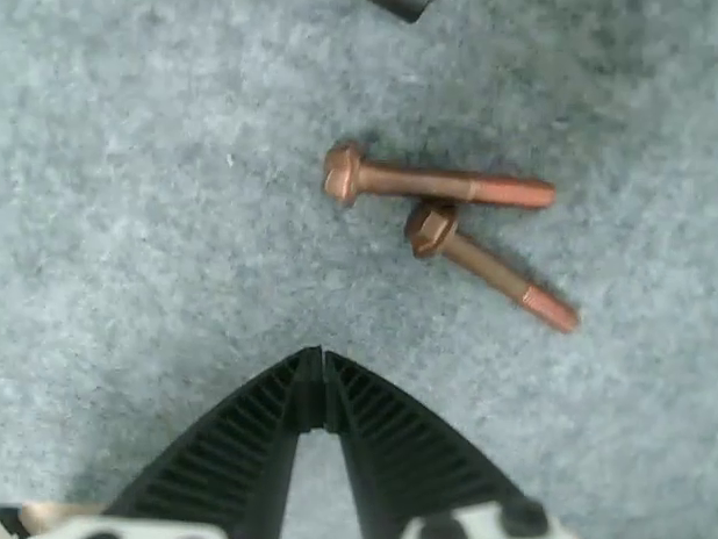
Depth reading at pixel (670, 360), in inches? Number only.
8.1
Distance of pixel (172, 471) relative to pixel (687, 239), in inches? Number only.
7.3
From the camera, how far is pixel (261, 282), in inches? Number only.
7.3
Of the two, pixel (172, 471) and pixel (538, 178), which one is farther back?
pixel (538, 178)
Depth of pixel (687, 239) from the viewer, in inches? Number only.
7.4
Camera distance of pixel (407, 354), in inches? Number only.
7.9
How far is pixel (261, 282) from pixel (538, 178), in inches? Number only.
4.0
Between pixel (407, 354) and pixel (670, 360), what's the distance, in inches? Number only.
4.1
